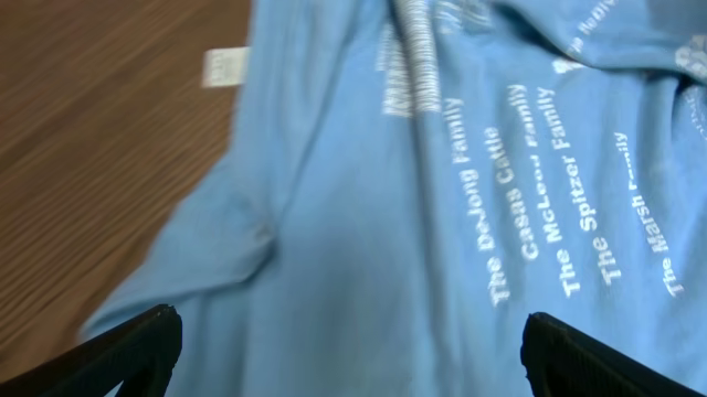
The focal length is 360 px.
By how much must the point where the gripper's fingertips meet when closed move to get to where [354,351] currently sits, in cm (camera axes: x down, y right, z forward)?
(3.7, 0.0, 7.2)

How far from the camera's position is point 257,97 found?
0.675 ft

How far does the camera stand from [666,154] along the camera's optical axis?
192 mm

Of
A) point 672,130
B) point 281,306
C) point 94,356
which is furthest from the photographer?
point 672,130

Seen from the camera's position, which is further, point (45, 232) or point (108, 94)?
point (108, 94)

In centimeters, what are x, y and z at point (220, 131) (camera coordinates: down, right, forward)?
(-3.8, -7.5, 20.1)

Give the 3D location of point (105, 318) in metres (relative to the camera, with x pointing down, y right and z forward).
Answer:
(0.058, -0.122, 0.173)

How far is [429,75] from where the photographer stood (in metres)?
0.207

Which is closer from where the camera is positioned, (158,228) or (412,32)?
(158,228)

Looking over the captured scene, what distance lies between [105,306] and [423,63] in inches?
8.39

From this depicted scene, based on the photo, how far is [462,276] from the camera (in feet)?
0.578

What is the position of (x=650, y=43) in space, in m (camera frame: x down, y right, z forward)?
(-0.093, 0.176, 0.211)

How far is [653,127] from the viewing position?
0.645 feet

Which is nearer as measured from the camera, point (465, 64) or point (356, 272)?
point (356, 272)

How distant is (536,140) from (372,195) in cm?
9.5

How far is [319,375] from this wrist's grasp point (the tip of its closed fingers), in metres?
0.085

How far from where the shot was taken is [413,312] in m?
0.172

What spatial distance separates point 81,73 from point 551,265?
0.941ft

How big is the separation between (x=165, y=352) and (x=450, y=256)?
5.17 inches

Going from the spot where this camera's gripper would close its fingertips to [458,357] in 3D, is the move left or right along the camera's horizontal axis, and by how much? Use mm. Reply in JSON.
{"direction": "right", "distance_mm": 49}

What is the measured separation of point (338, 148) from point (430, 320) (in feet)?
0.328

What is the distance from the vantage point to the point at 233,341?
0.556 ft

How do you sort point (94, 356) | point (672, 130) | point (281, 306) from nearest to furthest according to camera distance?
1. point (94, 356)
2. point (281, 306)
3. point (672, 130)

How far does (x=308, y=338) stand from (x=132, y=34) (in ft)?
0.693

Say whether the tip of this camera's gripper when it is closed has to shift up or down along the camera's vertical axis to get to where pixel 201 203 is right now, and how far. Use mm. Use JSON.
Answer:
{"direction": "up", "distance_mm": 32}

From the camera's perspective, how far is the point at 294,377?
6.48 inches

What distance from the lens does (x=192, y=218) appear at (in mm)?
187
